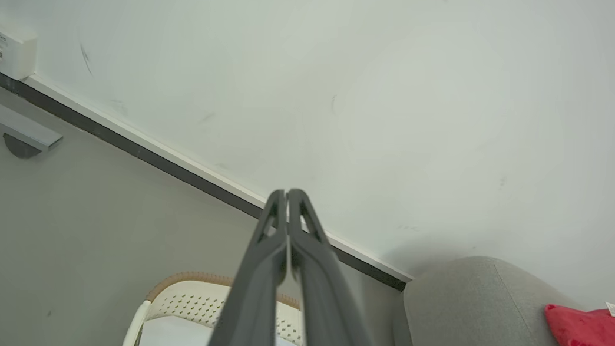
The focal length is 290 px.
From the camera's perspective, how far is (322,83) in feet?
1.821

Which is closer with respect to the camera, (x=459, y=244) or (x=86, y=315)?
(x=86, y=315)

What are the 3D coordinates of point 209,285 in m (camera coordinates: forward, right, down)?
(0.410, -0.145, 0.167)

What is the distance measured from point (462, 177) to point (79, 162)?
835 millimetres

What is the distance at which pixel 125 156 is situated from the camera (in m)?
0.632

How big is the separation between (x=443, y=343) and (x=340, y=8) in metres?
0.653

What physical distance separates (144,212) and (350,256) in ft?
1.812

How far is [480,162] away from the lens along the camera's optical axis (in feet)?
2.119

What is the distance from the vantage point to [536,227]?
747 mm

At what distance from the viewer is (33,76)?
1.763 ft

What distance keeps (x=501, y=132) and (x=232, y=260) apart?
2.034 feet

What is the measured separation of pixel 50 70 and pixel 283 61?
19.53 inches

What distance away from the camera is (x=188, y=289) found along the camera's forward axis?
40.1 centimetres

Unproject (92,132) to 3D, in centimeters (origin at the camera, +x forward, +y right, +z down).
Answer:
(61.0, -49.5, -9.4)

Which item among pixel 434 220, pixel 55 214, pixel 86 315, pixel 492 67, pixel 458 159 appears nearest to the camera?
pixel 86 315

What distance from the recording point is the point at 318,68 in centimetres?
53.8

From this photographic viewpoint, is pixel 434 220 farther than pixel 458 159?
Yes

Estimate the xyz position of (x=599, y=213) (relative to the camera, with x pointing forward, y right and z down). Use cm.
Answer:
(71.1, 69.7, 9.7)

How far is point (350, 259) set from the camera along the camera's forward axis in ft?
2.721

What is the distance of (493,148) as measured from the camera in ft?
2.050

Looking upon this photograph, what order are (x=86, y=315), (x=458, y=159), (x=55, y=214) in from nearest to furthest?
(x=86, y=315)
(x=55, y=214)
(x=458, y=159)

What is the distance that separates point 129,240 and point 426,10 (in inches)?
26.24

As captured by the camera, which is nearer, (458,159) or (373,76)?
(373,76)
